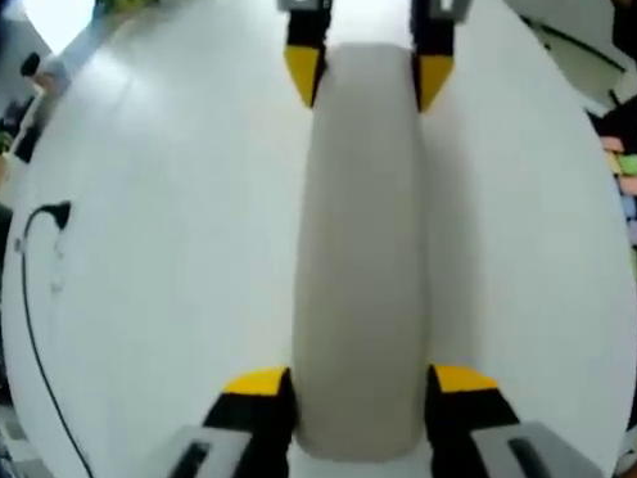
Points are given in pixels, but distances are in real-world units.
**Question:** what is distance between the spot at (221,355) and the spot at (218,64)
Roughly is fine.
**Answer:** around 27 cm

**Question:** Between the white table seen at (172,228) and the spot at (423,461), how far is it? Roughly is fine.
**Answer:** around 22 cm

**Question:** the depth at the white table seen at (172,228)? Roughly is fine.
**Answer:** around 17 cm

